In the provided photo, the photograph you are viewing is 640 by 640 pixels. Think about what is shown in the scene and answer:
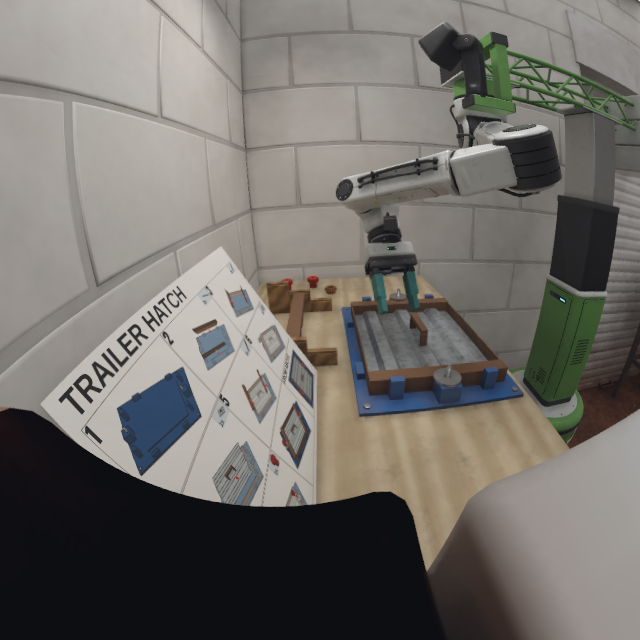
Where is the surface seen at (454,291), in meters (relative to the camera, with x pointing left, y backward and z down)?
(-0.555, -1.215, -0.118)

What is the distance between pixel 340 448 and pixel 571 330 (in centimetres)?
84.3

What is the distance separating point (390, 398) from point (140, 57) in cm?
68.5

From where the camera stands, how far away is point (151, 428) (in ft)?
0.678

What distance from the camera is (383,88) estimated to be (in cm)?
88.9

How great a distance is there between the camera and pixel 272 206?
1076mm

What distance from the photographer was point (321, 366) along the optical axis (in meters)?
0.643

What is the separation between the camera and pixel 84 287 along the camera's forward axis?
26.7cm

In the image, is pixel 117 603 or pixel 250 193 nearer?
pixel 117 603

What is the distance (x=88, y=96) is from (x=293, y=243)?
0.930 metres

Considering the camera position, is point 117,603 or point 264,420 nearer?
point 117,603

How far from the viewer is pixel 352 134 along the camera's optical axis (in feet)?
3.172

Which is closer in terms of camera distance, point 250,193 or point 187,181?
point 187,181

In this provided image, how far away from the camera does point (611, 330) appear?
1.443 meters

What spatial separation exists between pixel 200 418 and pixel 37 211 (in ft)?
0.813

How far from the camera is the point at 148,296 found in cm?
40.5

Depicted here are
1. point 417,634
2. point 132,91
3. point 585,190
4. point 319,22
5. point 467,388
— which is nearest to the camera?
point 417,634

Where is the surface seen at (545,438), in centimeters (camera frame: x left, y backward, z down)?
(-36.4, -39.2, 19.1)

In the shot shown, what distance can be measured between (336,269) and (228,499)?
3.339 feet

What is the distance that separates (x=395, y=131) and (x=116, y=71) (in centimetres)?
94.7

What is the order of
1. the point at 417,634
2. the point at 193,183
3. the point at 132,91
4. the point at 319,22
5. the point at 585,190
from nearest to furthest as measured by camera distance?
the point at 417,634 < the point at 132,91 < the point at 193,183 < the point at 585,190 < the point at 319,22

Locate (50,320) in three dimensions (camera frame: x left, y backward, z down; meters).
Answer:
(0.249, -0.216, 0.000)

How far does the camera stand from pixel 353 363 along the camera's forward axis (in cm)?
63.2
